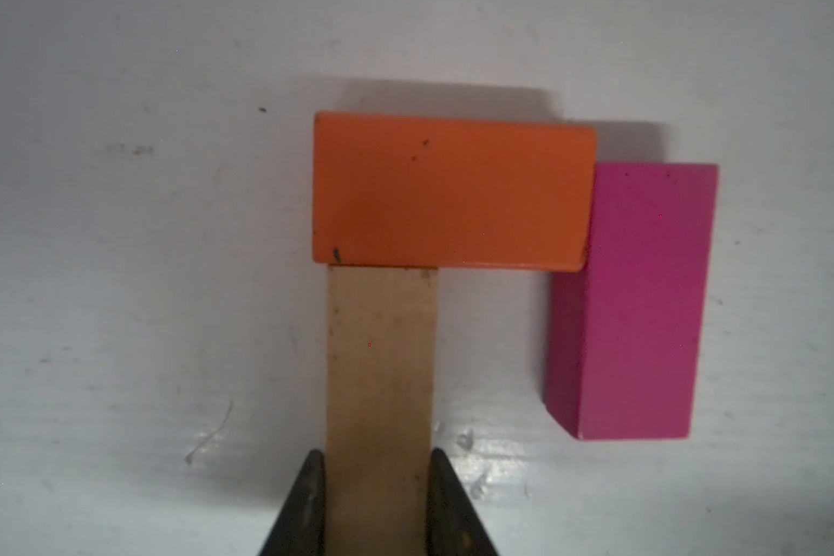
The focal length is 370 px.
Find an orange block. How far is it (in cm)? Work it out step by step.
Pixel: (431, 191)
Edges: (313, 187), (590, 202)
Apparent size = sqrt((590 - 313)^2 + (202 - 187)^2) = 277 px
True size ≈ 5.9 cm
Depth = focal length * true size / apparent size = 370 * 5.9 / 277 = 7.9 cm
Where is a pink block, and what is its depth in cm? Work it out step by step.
Pixel: (630, 303)
Edges: (612, 438), (642, 163)
Apparent size = sqrt((642 - 612)^2 + (438 - 163)^2) = 277 px
True size ≈ 5.9 cm
Depth = focal length * true size / apparent size = 370 * 5.9 / 277 = 7.9 cm
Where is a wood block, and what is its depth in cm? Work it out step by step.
Pixel: (381, 301)
Edges: (326, 428), (430, 430)
Apparent size = sqrt((430 - 326)^2 + (430 - 428)^2) = 104 px
True size ≈ 2.4 cm
Depth = focal length * true size / apparent size = 370 * 2.4 / 104 = 8.5 cm
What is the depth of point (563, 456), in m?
0.10
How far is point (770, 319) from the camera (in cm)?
9.7
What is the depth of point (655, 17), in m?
0.09
